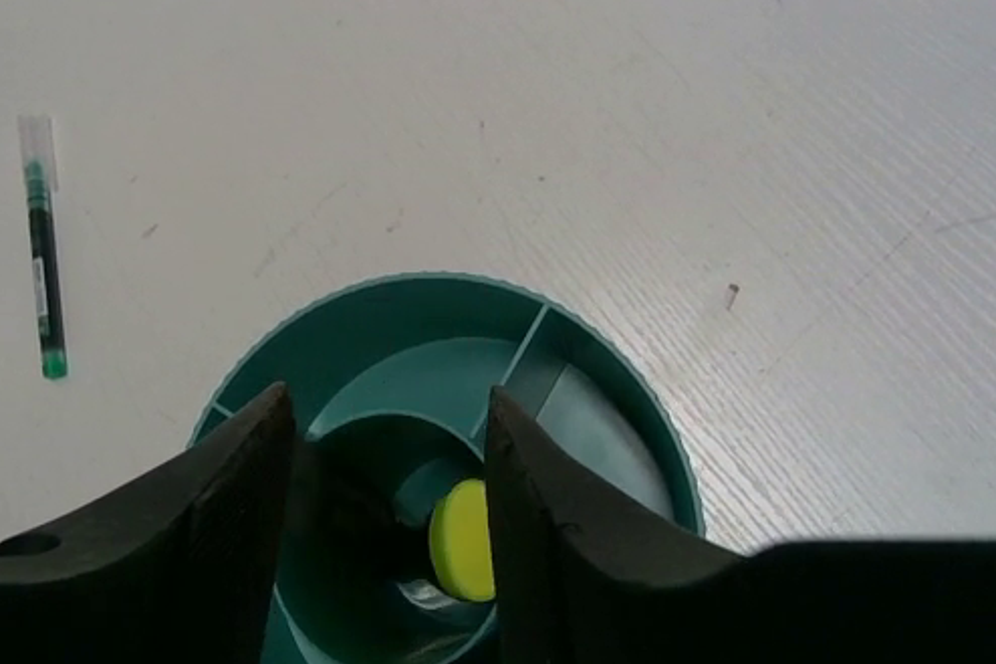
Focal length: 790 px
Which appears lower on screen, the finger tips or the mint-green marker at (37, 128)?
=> the finger tips
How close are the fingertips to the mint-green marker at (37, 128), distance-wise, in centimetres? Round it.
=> roughly 35 cm
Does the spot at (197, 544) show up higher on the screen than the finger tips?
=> no
